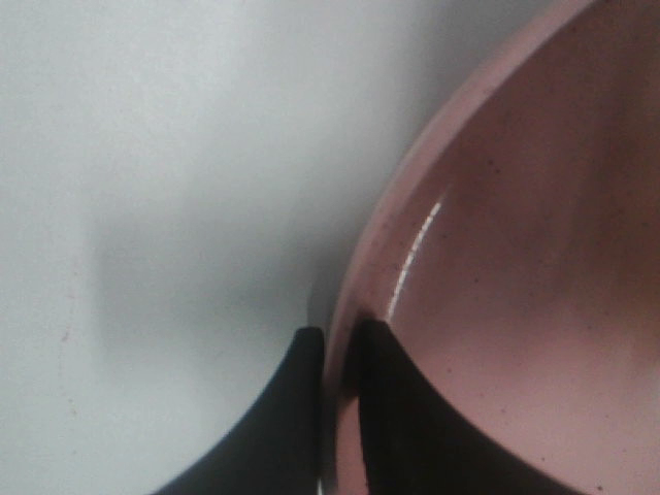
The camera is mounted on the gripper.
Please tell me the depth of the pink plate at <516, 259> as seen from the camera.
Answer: ~5 inches
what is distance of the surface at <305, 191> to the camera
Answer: ~5 inches
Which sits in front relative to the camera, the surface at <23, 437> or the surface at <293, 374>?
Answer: the surface at <293, 374>
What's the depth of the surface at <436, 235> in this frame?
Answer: ~5 inches
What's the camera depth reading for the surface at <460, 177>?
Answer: ~5 inches
